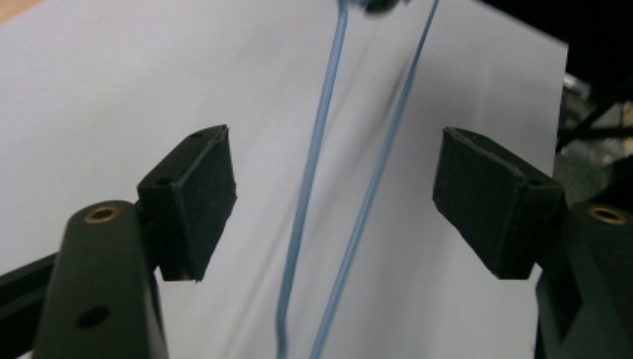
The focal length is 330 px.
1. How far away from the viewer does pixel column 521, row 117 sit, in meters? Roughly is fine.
0.36
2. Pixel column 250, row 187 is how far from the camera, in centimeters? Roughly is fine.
25
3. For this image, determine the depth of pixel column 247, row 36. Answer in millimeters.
325
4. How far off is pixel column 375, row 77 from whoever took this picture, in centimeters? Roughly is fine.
34
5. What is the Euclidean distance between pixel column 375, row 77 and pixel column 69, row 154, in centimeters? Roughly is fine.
28
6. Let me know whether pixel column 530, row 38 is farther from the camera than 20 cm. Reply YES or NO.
YES.
